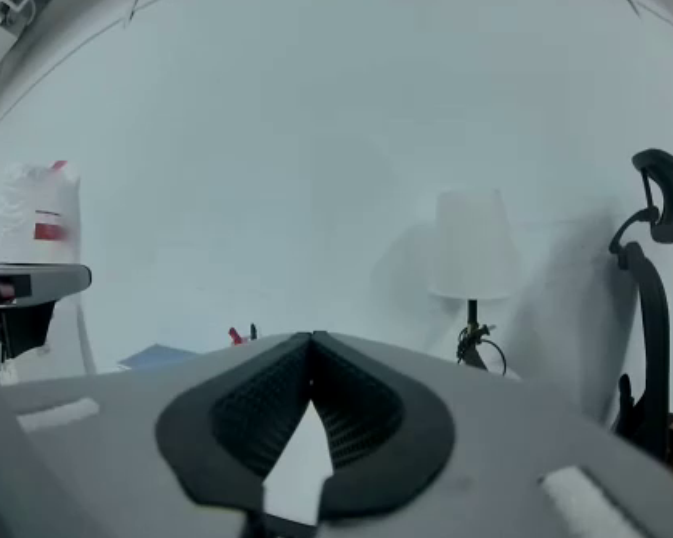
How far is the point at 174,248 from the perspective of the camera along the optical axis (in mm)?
574

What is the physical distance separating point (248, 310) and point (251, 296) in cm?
3.7

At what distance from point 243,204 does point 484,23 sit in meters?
0.893

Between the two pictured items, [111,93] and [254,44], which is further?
[111,93]

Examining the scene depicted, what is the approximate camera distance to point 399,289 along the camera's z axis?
21.15 inches

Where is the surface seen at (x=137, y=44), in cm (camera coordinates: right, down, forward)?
(-80.8, -86.5, 50.7)

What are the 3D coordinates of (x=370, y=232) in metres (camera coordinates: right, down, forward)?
(0.075, -0.079, 0.529)

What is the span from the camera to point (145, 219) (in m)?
0.575

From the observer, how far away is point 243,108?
51.8cm

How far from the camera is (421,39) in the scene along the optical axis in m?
0.460

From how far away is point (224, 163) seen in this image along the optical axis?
538 mm

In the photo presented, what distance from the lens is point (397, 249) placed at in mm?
528

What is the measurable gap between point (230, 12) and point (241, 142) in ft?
1.793

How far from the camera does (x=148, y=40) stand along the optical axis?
0.504 meters

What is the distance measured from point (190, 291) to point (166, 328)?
0.147m

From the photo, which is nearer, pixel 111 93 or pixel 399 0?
pixel 399 0

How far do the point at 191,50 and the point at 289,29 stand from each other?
1.164 ft

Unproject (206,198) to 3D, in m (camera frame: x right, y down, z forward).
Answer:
(-0.337, -0.172, 0.552)

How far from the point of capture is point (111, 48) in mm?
515

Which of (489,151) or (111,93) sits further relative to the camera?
(111,93)

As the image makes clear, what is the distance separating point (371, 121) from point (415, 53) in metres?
0.248
